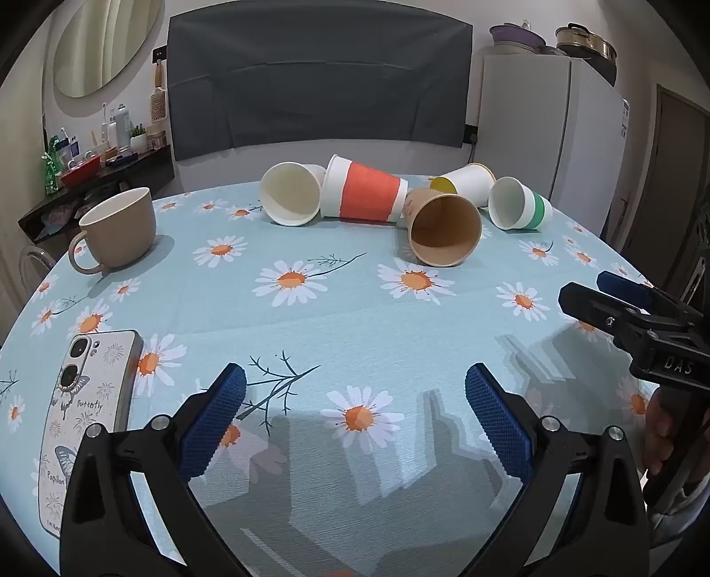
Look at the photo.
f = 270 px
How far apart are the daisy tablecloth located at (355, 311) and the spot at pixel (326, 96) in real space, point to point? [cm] My estimate is 90.3 cm.
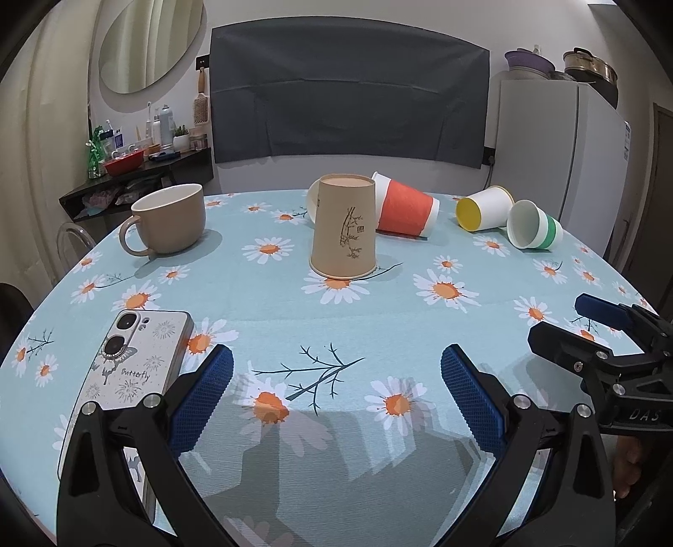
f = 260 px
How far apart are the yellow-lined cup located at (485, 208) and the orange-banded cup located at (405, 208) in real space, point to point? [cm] My estimate is 14.0 cm.
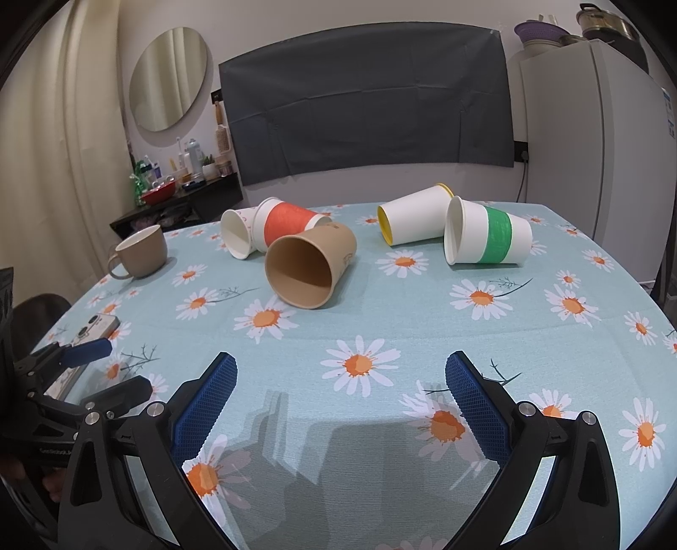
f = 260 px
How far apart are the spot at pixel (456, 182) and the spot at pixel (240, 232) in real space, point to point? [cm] My estimate is 86.8 cm.
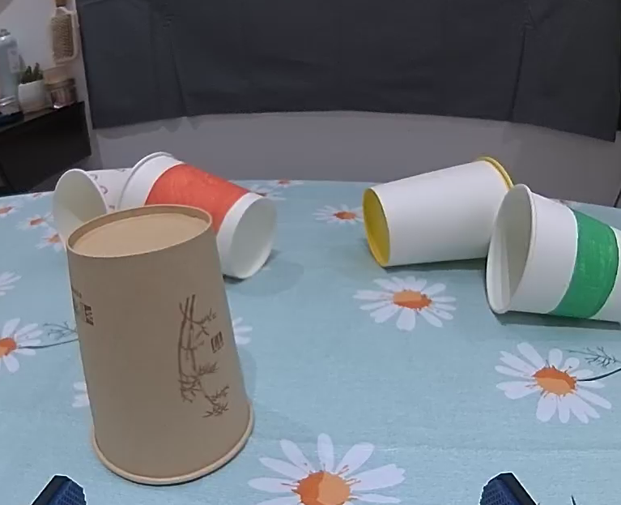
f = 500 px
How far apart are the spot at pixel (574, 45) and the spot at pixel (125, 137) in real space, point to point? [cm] My estimate is 98.2 cm.
